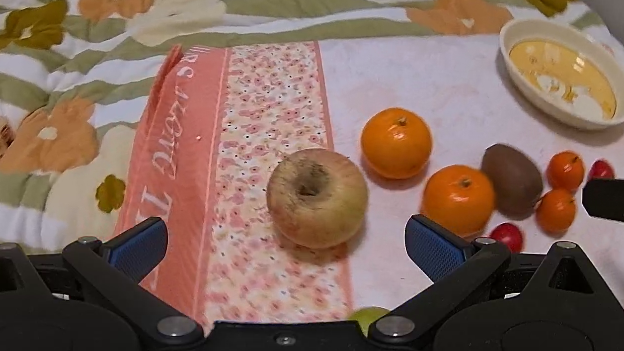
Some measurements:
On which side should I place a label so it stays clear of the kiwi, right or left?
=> left
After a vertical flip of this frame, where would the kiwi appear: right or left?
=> right
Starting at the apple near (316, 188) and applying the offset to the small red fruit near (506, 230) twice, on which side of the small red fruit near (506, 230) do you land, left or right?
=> right
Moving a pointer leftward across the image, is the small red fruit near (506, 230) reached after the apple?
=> no
